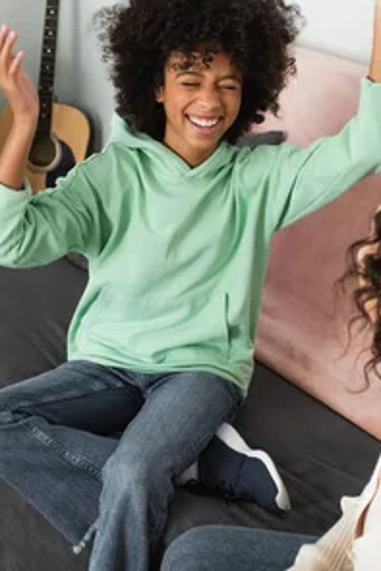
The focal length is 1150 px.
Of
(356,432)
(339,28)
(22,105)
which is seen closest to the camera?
(22,105)

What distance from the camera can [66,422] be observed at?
1.79 metres

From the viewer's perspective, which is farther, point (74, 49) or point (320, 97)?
point (74, 49)

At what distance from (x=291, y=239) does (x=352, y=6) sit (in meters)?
0.53

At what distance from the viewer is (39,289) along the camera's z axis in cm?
223

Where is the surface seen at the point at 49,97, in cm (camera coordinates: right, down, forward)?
(-37, -49, 299)

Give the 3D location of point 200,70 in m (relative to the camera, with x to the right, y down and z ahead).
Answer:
(0.02, -0.34, 1.79)

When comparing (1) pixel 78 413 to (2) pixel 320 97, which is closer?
(1) pixel 78 413

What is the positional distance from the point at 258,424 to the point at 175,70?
595 millimetres

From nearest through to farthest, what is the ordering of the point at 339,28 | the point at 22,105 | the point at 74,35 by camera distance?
the point at 22,105 → the point at 339,28 → the point at 74,35

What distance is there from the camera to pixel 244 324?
1870mm

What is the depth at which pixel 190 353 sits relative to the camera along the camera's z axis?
184cm

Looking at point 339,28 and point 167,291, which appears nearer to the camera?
point 167,291

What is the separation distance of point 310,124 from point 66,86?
1255mm

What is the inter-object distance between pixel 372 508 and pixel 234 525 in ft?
1.10

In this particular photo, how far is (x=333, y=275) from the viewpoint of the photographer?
2.07 meters

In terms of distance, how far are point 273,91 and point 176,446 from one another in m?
0.63

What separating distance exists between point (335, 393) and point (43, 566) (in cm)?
58

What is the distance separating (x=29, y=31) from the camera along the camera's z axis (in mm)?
3155

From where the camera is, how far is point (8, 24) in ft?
10.2

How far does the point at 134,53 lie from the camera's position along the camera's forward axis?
1.88 m

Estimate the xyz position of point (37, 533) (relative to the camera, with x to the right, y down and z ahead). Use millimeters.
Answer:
(-240, 389, 1809)

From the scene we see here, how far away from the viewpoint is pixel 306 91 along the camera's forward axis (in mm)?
2177
